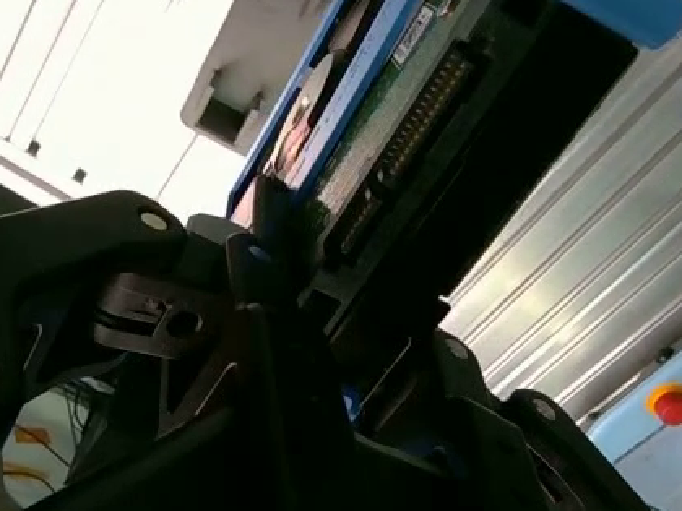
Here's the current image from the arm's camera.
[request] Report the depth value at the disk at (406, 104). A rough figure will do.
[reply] around 12 cm
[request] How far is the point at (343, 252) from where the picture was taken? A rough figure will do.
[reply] around 12 cm
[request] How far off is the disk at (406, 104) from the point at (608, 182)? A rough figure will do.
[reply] around 45 cm
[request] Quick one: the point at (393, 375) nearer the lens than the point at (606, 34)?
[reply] no
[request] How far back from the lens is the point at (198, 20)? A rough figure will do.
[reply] around 45 cm
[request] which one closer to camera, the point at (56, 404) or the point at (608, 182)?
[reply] the point at (608, 182)
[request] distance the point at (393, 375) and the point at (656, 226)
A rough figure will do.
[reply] around 49 cm
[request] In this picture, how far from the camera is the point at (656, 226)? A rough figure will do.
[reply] around 55 cm
